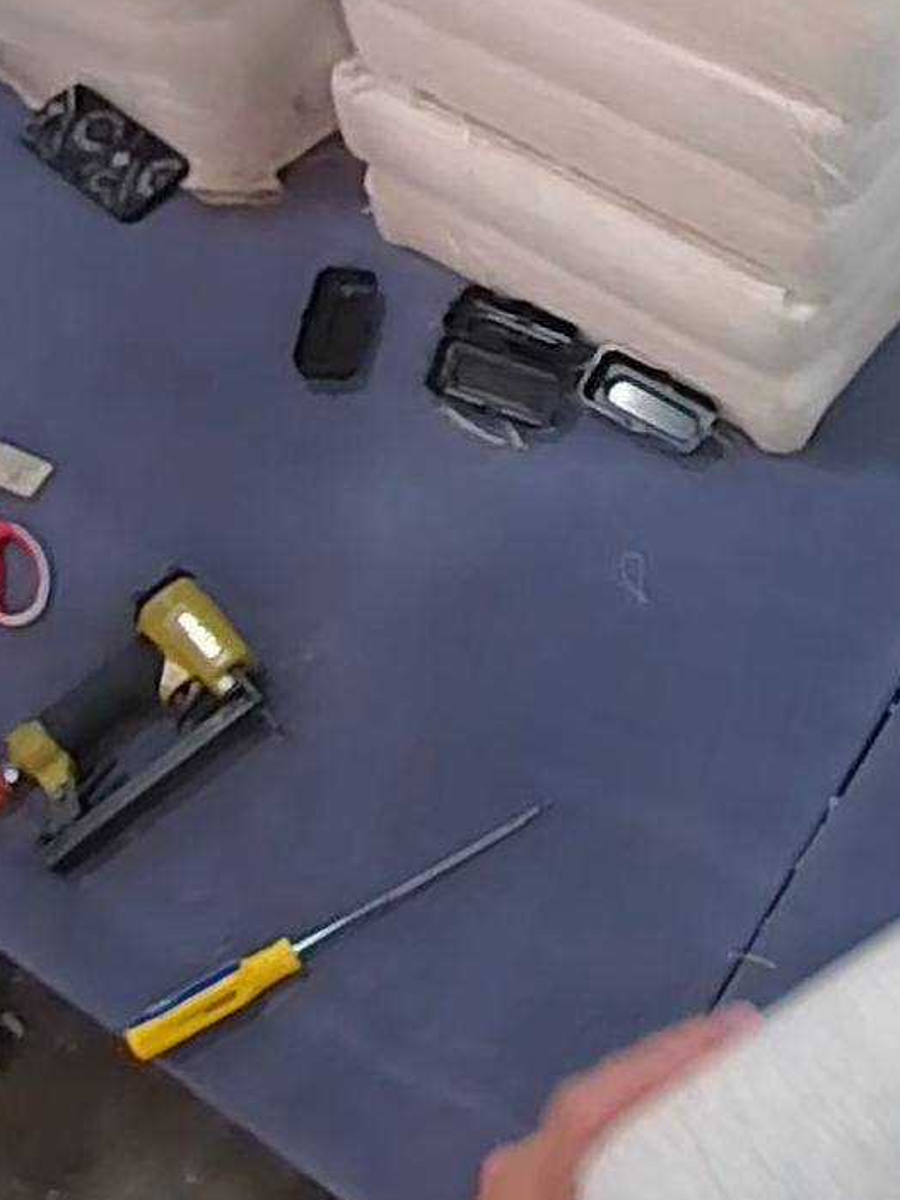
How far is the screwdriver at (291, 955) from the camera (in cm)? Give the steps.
Edges: (124, 1045), (543, 812)
True size parallel to the image plane ~ 32.2 cm
Size in the image = sqrt((543 - 124)**2 + (1045 - 812)**2) = 479 px
Focal length ~ 1270 px
Depth = focal length * true size / size in the image = 1270 * 32.2 / 479 = 85.4 cm
